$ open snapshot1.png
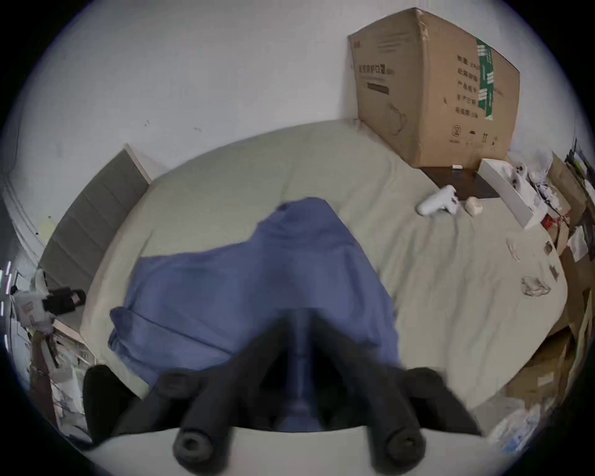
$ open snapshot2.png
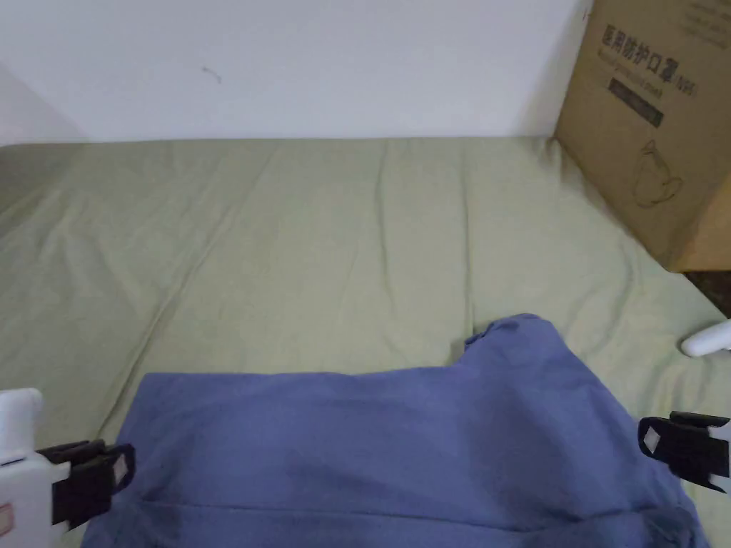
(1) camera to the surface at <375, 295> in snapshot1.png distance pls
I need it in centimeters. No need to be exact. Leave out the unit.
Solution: 24
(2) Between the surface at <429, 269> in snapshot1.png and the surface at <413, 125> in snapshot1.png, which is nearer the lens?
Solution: surface at <429, 269> in snapshot1.png
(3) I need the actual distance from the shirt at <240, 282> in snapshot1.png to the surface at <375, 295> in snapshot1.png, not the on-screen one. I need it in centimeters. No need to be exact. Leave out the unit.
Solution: 23
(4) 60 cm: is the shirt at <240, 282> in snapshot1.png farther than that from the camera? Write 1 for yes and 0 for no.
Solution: 0
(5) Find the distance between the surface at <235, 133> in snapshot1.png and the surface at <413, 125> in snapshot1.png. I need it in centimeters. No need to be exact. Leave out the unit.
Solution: 91
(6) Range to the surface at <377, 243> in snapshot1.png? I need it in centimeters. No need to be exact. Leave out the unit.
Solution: 31
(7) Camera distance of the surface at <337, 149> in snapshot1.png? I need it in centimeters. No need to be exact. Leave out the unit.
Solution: 57
